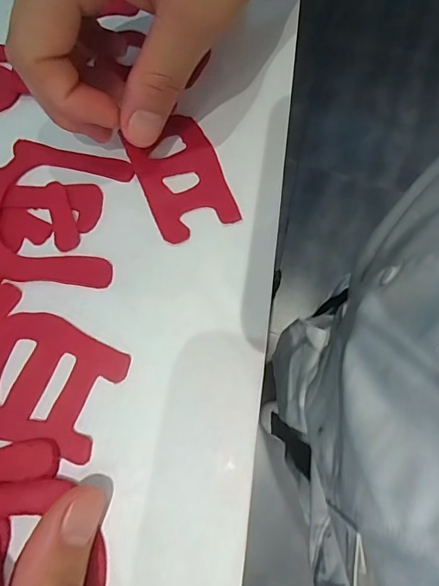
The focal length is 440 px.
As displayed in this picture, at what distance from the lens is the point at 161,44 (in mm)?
143

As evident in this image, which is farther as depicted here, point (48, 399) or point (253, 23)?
point (253, 23)

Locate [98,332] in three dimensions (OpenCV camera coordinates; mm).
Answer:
(-47, 14, 177)

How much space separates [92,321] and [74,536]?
0.226ft

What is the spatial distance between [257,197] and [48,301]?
3.76 inches

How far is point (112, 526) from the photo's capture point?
16.5 cm

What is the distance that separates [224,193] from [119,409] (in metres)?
0.09

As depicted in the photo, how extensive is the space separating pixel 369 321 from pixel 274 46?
0.16 m

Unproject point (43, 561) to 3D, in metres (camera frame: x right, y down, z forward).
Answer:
(-0.051, 0.076, 0.145)

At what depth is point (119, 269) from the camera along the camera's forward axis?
181 millimetres

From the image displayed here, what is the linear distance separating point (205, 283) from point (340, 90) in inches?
62.00

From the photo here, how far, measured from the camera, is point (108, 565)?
0.532ft

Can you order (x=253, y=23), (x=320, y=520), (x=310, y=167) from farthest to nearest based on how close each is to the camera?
(x=310, y=167) > (x=320, y=520) > (x=253, y=23)

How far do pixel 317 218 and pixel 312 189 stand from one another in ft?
0.33

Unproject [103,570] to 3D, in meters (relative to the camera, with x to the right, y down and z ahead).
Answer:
(-0.037, 0.088, 0.162)

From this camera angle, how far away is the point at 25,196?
190 mm

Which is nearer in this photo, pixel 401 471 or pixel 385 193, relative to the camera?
pixel 401 471

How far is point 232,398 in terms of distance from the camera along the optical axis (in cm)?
17.1

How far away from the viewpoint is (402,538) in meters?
0.19

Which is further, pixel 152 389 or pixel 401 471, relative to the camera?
pixel 401 471

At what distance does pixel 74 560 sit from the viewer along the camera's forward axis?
0.487ft

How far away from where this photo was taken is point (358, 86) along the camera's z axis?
1.47 meters

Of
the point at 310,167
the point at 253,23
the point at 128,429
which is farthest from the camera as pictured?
the point at 310,167
